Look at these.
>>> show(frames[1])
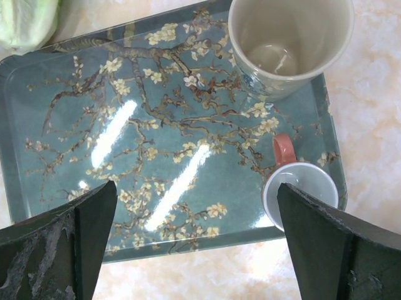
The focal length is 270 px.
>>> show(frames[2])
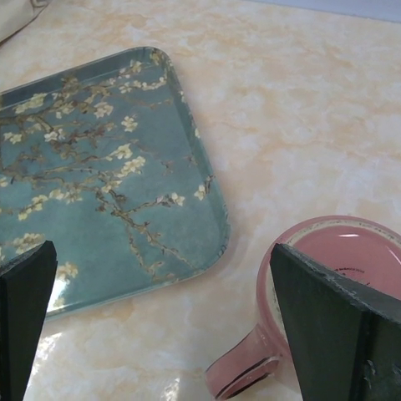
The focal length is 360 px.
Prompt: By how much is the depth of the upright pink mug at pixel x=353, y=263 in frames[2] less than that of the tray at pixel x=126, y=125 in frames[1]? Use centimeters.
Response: 19.0

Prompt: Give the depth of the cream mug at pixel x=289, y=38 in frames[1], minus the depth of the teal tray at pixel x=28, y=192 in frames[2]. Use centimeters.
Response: -7.5

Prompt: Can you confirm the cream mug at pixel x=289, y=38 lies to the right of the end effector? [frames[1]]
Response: yes

